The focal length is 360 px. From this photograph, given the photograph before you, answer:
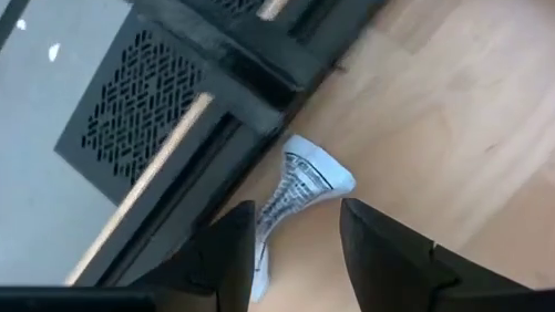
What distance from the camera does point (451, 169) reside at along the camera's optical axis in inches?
4.11

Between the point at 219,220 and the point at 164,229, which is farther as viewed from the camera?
the point at 164,229

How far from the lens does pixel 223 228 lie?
0.082 metres

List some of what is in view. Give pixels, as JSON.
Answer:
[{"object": "white printed packet", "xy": [288, 199]}]

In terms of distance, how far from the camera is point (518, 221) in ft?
0.331

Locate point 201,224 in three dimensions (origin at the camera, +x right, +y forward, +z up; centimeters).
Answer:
(-2.4, 11.1, -2.1)

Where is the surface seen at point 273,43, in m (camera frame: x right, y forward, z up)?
(-0.001, 0.088, 0.028)

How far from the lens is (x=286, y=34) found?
0.089m

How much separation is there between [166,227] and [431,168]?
82 mm

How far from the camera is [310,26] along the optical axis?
95mm

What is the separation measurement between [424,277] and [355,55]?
0.069 meters

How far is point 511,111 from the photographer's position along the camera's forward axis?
0.328 ft

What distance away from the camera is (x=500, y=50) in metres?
0.100

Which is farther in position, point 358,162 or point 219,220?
point 358,162

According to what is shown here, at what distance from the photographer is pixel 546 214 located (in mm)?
99

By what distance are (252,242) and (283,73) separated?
0.042 meters

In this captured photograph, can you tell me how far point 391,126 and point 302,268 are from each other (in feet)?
0.172
